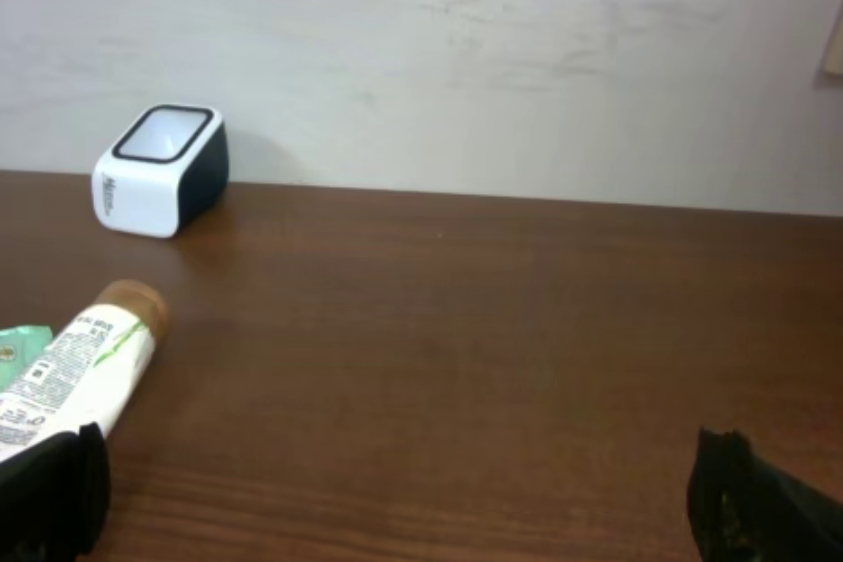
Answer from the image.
Q1. Left or right: which way must the jaws travel to line up with the tube at 69,393?
A1. left

Q2. Would the tube at 69,393 remain out ahead of the end effector after it moves 30 cm forward? Write 1 for yes and 0 for no.
A2. 0

